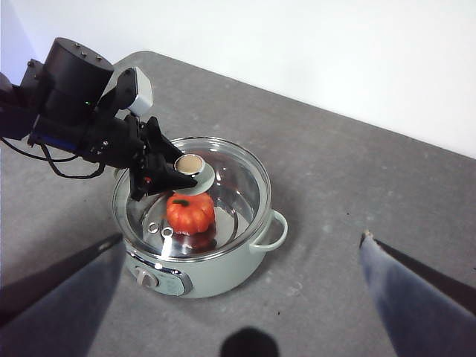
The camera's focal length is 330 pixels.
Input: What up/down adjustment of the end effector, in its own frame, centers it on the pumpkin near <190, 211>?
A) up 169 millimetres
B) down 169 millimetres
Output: B
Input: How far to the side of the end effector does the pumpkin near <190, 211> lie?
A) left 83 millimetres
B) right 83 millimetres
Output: A
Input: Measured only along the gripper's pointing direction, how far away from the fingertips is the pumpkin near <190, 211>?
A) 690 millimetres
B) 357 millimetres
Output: B
